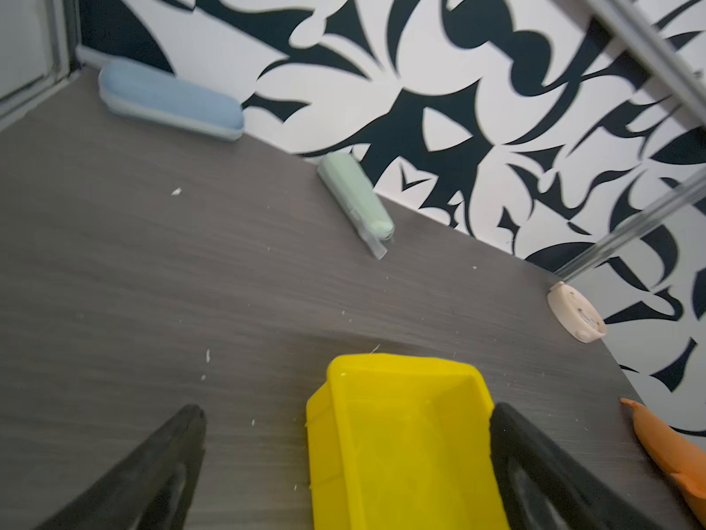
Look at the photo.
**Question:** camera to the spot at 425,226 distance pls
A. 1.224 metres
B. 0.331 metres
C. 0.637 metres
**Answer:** C

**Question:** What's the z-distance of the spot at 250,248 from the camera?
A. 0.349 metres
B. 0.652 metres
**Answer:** A

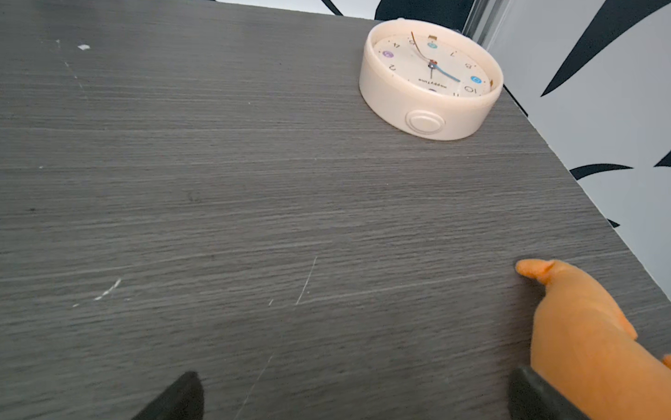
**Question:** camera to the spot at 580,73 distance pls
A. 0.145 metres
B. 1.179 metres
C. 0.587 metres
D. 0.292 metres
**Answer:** D

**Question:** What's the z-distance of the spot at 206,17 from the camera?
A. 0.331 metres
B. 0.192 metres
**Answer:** A

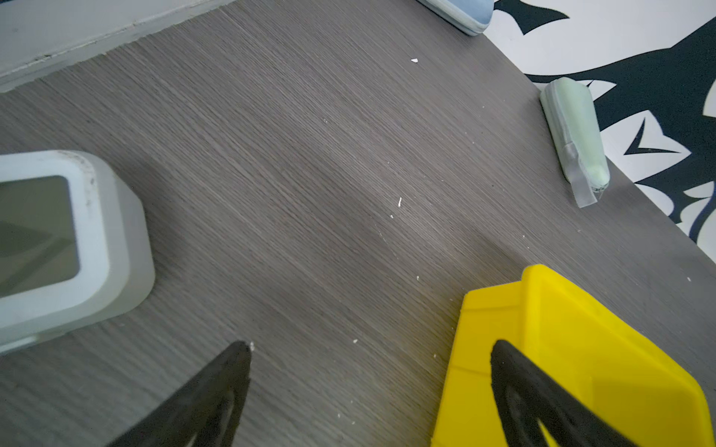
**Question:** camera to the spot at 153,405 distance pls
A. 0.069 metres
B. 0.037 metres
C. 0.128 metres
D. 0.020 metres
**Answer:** C

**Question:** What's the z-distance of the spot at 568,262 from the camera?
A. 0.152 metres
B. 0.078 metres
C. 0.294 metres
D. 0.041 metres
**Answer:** C

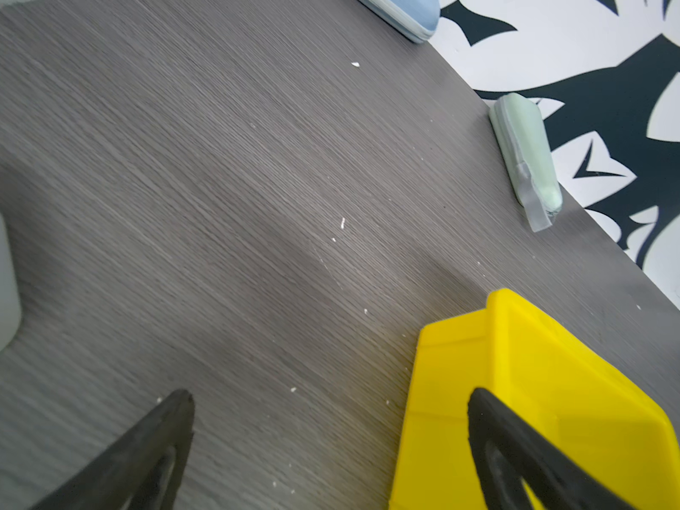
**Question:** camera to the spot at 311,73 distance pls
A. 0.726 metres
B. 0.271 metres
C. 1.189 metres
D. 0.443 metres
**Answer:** B

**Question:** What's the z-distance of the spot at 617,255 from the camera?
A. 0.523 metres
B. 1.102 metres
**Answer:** A

